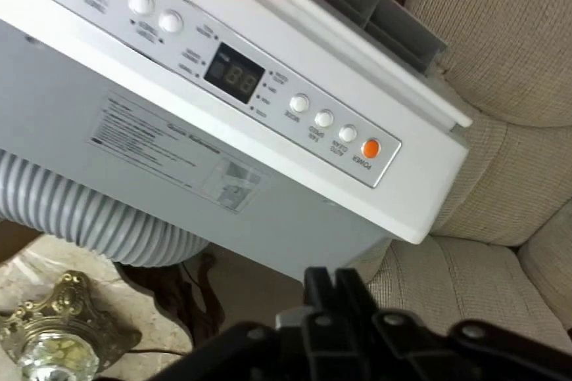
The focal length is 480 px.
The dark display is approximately 39 mm in width.
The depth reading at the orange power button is 416 mm.
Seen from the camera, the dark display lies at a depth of 367 mm.
